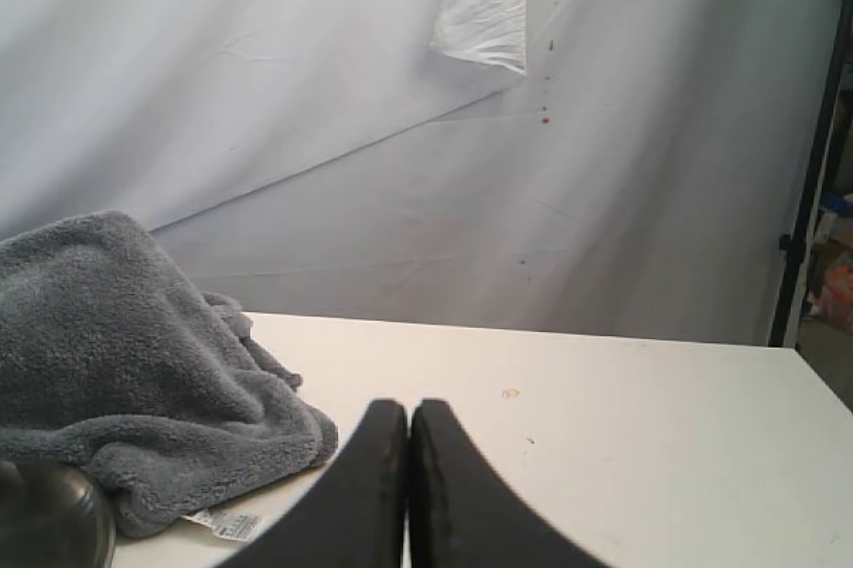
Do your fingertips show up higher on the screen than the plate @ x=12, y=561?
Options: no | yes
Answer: yes
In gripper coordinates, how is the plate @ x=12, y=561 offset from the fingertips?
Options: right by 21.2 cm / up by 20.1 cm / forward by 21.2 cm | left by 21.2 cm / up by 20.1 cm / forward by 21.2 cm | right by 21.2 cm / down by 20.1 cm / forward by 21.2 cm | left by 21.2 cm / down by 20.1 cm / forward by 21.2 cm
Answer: left by 21.2 cm / down by 20.1 cm / forward by 21.2 cm
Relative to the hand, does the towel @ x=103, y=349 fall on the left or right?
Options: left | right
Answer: left
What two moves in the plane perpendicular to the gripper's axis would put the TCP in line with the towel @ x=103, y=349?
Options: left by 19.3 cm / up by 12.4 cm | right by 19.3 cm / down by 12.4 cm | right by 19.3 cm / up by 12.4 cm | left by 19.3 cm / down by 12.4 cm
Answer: left by 19.3 cm / down by 12.4 cm
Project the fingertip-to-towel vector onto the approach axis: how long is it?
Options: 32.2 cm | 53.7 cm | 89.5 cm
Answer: 32.2 cm
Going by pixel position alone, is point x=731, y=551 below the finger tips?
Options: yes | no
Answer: yes
